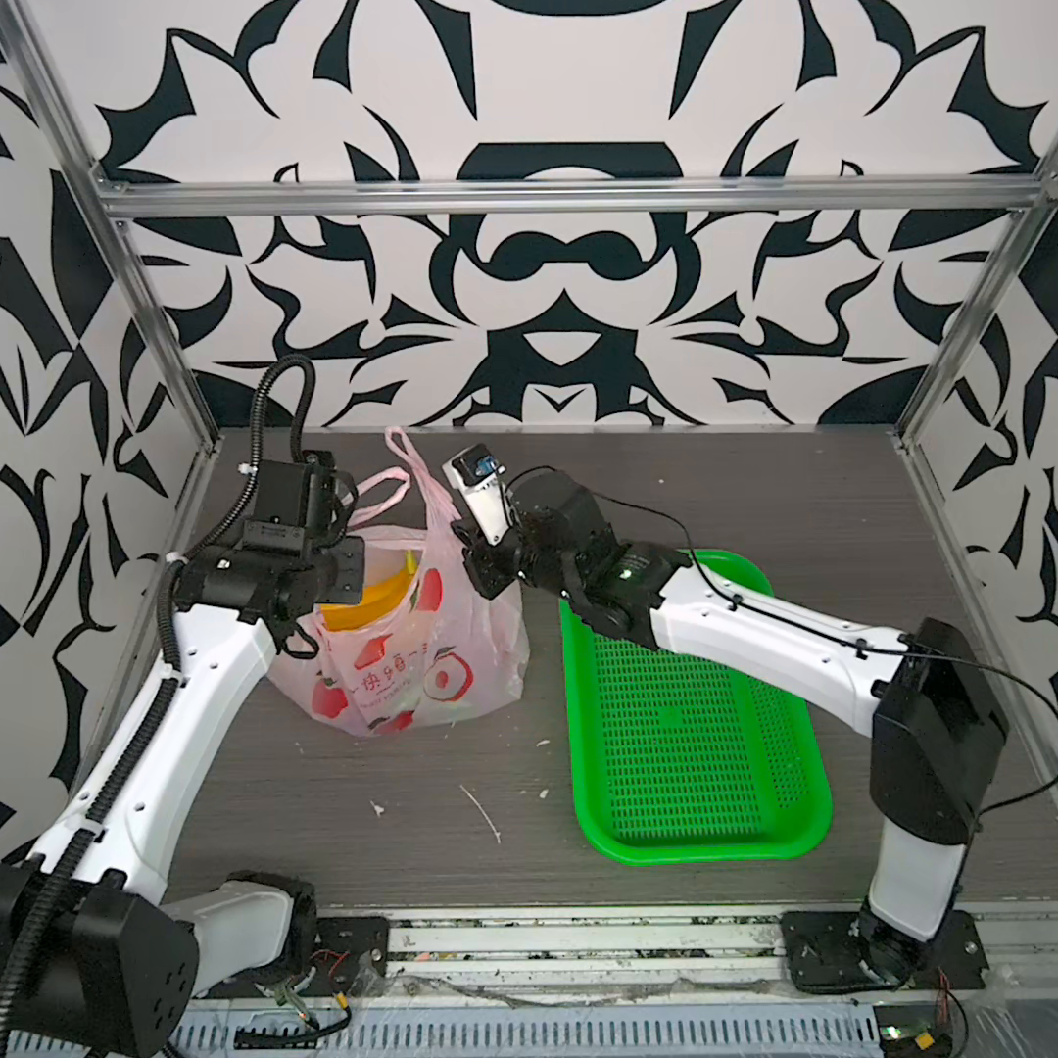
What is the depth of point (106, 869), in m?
0.399
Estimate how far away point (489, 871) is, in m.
0.815
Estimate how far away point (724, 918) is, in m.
0.790
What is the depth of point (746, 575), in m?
0.954
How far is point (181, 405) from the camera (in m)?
1.204
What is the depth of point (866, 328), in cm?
114.8
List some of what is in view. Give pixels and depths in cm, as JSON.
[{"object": "aluminium base rail", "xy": [504, 955], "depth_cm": 76.6}]
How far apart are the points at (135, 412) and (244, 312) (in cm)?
21.9
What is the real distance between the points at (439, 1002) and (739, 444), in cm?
90.5
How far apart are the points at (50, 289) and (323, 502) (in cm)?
54.9
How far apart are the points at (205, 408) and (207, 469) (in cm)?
10.2
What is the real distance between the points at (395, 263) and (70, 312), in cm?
41.5
